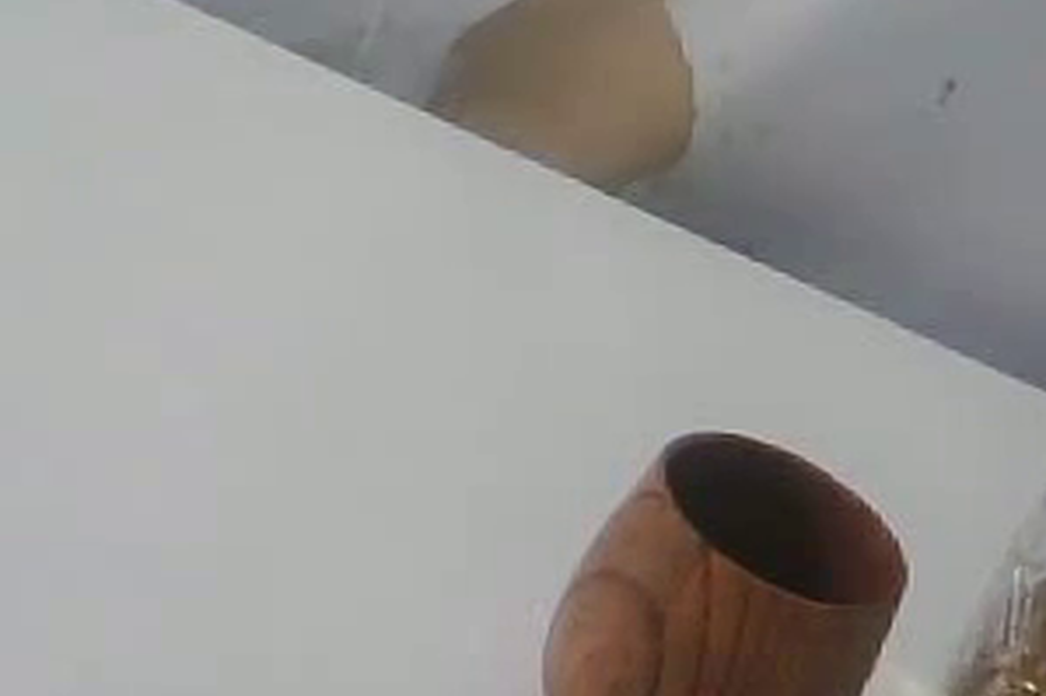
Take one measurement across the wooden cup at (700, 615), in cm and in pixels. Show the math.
Actual size ≈ 7.0 cm
Opposite edges: (579, 564), (862, 685)
Size in pixels = sqrt((862 - 579)^2 + (685 - 564)^2) = 308 px
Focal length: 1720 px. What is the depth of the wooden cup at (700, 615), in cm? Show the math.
Distance from the camera = focal length * actual size / size in pixels = 1720 * 7.0 / 308 = 39.1 cm
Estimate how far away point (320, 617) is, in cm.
42.0
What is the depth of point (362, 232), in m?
0.614
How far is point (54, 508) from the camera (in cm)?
41.3
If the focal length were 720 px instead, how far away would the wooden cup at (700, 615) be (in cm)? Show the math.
Distance from the camera = focal length * actual size / size in pixels = 720 * 7.0 / 308 = 16.4 cm
